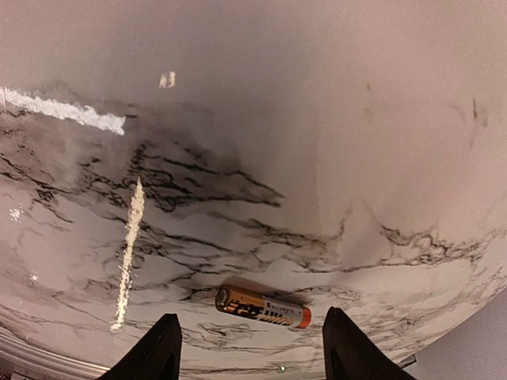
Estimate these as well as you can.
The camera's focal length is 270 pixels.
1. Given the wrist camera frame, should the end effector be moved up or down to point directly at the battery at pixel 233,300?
up
